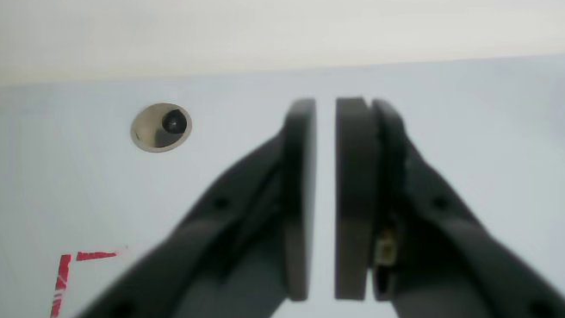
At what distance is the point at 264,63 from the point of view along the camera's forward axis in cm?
63.1

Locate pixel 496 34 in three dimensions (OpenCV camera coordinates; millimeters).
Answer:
(282, -165, 587)

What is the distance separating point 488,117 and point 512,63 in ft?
0.316

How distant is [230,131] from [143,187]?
0.111 metres

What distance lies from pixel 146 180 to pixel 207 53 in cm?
19.7

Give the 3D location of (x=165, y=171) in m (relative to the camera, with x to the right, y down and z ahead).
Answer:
(-0.124, 0.013, 0.528)

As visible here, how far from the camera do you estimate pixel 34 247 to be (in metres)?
0.494

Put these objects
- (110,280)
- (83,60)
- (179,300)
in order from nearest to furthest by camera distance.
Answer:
(179,300), (110,280), (83,60)

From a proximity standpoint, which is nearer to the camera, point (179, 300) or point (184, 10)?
point (179, 300)

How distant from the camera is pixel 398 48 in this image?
613 millimetres

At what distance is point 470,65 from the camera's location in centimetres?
56.8

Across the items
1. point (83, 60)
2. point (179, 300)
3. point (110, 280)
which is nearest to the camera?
point (179, 300)

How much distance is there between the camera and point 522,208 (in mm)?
457

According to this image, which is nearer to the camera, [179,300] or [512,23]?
[179,300]

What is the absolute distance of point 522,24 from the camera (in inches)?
22.54

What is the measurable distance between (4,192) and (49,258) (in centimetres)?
9.9

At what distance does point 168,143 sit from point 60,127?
0.131 m

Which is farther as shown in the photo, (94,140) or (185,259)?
(94,140)

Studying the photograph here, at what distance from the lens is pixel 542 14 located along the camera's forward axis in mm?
560

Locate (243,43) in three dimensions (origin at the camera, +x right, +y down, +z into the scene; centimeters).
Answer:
(-4.8, -14.8, 61.1)

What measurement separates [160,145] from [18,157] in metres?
0.155

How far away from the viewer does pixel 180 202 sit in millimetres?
506

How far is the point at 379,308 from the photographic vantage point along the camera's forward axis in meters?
0.424
